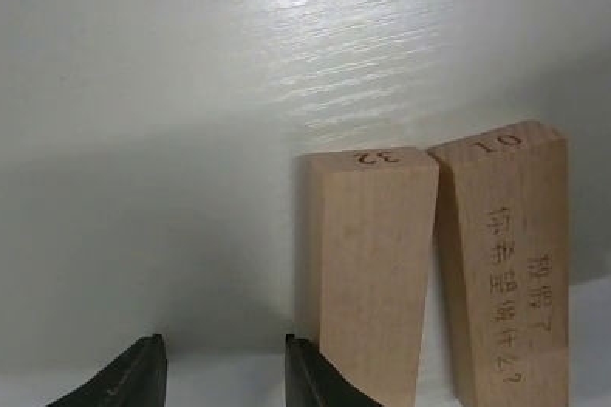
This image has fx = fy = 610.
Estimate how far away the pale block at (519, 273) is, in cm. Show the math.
Real span ≈ 2.7 cm
Edges: (445, 280), (568, 270)
Span in pixels = √((568 - 445)² + (280 - 270)²) = 123 px
Distance = focal length · real span / span in pixels = 610 · 2.7 / 123 = 13.4 cm
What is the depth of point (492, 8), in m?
0.122
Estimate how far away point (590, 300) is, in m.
0.157
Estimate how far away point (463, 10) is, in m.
0.121
